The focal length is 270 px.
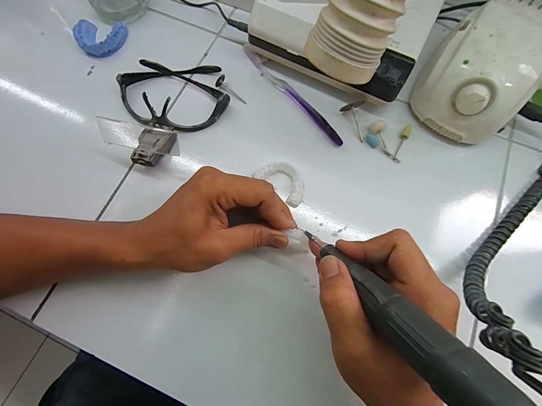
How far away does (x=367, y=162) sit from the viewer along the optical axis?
1.039 feet

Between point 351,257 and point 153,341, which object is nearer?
point 351,257

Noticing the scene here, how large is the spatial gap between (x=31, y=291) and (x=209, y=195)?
21.3cm

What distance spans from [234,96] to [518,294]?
1.271 ft

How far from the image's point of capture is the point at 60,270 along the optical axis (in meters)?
0.235

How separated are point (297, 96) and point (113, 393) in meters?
0.526

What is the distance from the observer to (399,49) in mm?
283

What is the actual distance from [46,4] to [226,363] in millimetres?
585

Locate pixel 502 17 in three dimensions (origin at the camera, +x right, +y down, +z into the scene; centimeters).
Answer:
(24.3, -19.6, 28.1)

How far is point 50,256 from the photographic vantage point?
22.0cm

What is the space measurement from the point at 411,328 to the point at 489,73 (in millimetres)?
276

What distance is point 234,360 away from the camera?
0.254 meters

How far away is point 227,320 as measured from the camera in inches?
10.43

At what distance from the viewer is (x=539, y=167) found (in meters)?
0.318

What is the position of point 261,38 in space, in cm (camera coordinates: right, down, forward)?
(-1.1, -19.7, 31.9)

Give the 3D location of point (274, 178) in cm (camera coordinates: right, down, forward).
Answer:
(0.4, -2.9, 30.7)

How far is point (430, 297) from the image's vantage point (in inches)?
6.40

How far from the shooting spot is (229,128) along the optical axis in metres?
0.328

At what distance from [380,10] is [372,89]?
13.9 cm

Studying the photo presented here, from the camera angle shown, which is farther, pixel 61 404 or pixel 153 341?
pixel 61 404

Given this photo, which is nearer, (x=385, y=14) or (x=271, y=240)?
(x=385, y=14)

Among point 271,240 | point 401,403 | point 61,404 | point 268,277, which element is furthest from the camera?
point 61,404

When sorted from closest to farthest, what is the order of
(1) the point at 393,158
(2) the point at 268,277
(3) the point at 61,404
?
(2) the point at 268,277 → (1) the point at 393,158 → (3) the point at 61,404
